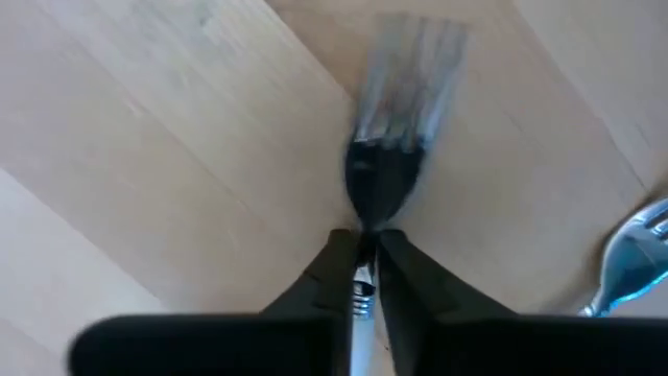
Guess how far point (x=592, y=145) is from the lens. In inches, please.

3.8 in from the camera.

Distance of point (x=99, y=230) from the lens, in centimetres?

Approximately 10.7 cm.

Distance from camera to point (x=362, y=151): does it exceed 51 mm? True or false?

true

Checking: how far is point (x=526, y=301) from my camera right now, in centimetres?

Its depth is about 11.0 cm.

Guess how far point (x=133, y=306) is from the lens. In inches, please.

4.5 in from the camera.

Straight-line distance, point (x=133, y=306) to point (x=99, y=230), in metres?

roughly 0.028 m

